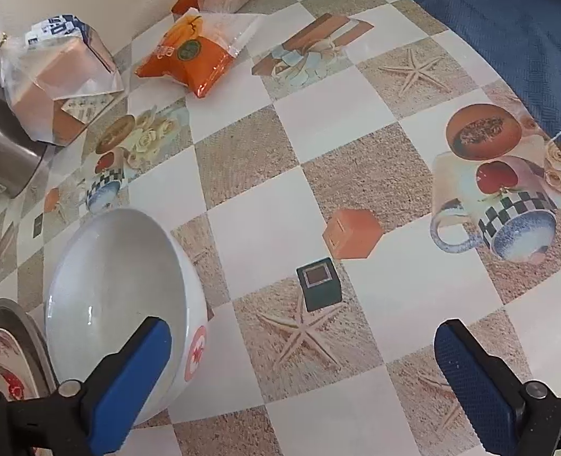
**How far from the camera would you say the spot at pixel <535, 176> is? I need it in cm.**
About 14.2cm.

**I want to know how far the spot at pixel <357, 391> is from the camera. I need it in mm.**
About 142mm.

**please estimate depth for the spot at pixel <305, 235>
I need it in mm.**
About 180mm.

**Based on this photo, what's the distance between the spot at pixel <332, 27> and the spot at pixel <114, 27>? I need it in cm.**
About 31.4cm.

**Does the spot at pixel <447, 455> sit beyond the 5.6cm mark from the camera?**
Yes.

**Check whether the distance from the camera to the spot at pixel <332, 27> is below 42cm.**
Yes.

